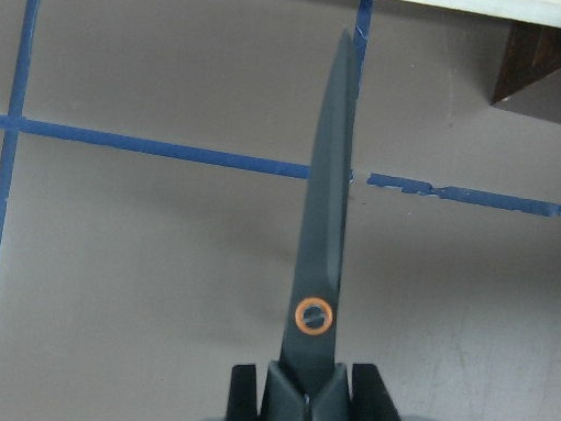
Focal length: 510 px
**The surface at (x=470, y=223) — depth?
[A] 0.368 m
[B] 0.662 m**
[A]

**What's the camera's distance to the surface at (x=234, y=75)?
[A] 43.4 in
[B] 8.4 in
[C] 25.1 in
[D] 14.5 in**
[D]

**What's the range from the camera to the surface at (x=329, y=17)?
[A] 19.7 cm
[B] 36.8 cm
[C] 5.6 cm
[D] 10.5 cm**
[B]

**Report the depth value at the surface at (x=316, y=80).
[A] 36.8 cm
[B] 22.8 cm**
[A]

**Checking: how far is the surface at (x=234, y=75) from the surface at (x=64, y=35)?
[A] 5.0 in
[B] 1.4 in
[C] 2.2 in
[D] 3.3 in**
[A]

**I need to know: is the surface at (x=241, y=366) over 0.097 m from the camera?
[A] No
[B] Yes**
[B]

